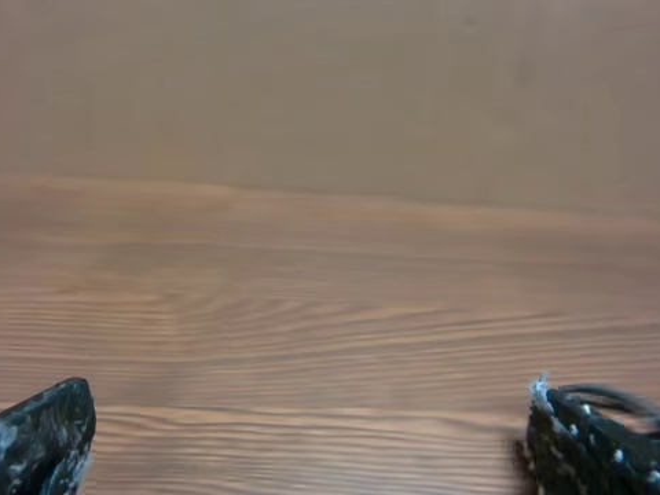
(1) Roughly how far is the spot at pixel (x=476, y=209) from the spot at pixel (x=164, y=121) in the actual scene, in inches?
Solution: I'd say 17.2 in.
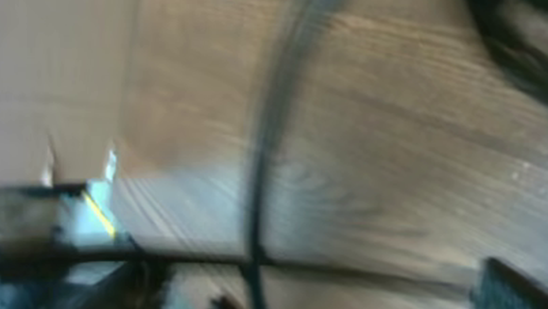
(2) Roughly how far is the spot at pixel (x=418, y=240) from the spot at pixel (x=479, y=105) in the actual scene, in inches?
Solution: I'd say 4.8 in.
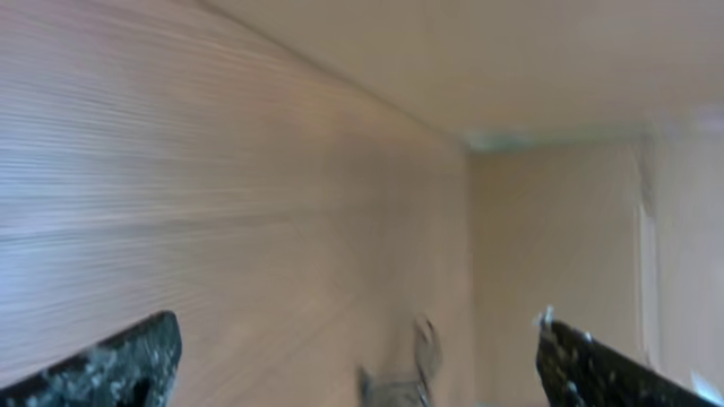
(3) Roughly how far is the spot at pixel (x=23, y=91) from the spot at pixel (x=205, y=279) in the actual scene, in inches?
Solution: I'd say 6.1 in.
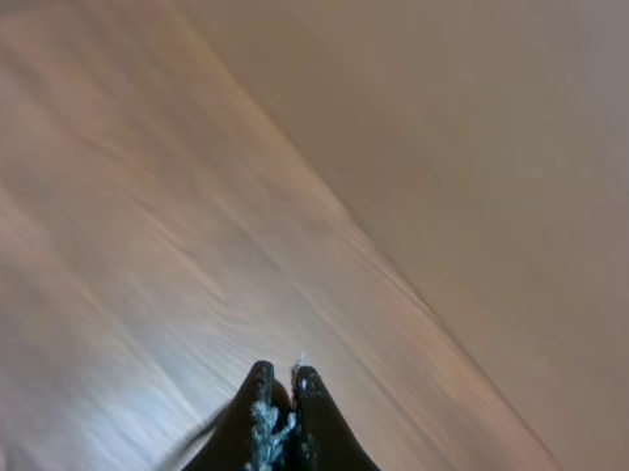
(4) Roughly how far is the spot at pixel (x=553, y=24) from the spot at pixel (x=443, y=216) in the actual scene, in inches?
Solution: I'd say 10.6 in.
